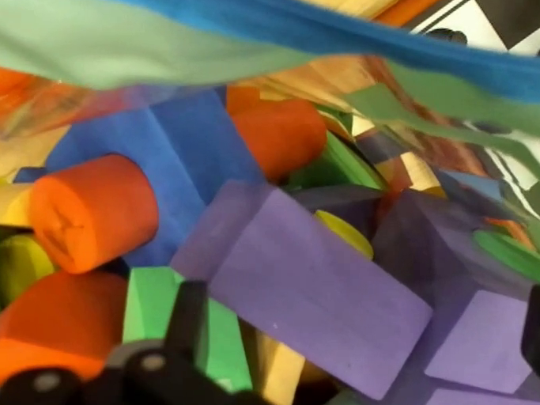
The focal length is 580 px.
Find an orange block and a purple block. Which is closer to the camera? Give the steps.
Orange block: at (94, 215), depth ≈ 19.8 cm
Purple block: at (281, 269), depth ≈ 17.3 cm
Depths: 17.3 < 19.8
Answer: purple block
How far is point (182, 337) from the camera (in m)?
0.13
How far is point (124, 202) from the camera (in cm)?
20.6
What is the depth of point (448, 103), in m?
0.11
